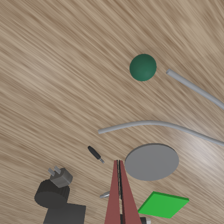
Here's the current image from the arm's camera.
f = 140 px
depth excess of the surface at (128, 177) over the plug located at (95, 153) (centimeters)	4.2
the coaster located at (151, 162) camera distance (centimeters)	23.8
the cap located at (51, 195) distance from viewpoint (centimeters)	25.2
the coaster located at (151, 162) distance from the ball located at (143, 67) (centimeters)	16.4
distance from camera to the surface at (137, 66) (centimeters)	13.7
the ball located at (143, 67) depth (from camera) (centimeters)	13.6
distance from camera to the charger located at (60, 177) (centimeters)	23.4
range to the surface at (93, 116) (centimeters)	19.6
